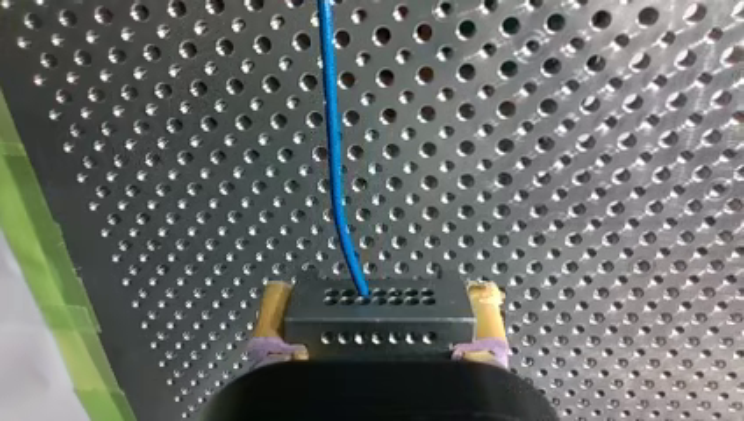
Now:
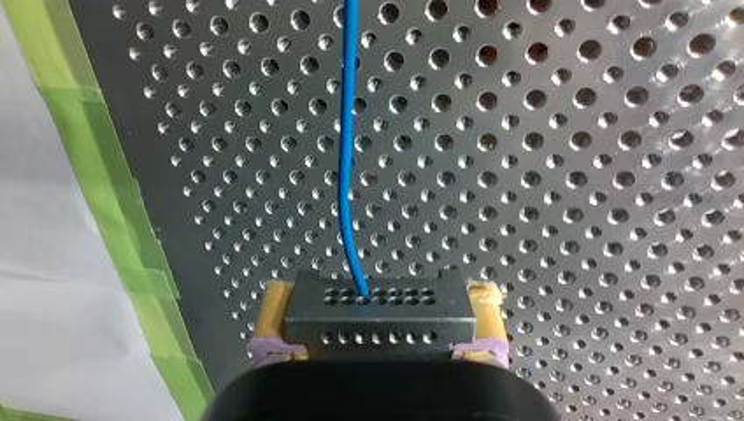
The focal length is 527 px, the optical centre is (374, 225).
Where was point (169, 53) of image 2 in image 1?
[86, 114]
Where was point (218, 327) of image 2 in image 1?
[138, 358]
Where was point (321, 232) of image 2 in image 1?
[230, 264]
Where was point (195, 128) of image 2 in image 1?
[111, 177]
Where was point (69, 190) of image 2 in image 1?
out of view
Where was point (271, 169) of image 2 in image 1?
[181, 211]
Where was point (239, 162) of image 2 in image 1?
[152, 205]
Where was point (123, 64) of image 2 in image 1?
[44, 123]
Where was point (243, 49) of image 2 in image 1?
[151, 111]
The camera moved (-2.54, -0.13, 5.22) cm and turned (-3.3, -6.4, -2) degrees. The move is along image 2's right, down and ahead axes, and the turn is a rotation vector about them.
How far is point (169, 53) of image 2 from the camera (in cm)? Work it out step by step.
Match in image 1: (86, 114)
Lens distortion: small
With the camera's turn undone = (86, 114) rotated by (3.3, 6.4, 2) degrees = (159, 80)
Shift in y = 80 - 53 = 27 px
Pixels from centre = 80 - 225 = -145 px
Depth = (focal length * move down - pixels from centre * move ahead) / shift = (527 * (-0.13) - (-145) * 5.22) / 27 = (-68.51 - (-756.9)) / 27 = 688.39 / 27 = 25.5 cm
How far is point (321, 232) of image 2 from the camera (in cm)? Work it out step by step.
Match in image 1: (230, 264)
Lens distortion: small
With the camera's turn undone = (230, 264) rotated by (3.3, 6.4, 2) degrees = (291, 229)
Shift in x = 291 - 321 = -30 px
Pixels from centre = 291 - 374 = -83 px
Depth = (focal length * move right - pixels from centre * move ahead) / shift = (527 * (-2.54) - (-83) * 5.22) / (-30) = (-1338.58 - (-433.26)) / (-30) = -905.32 / (-30) = 30.2 cm
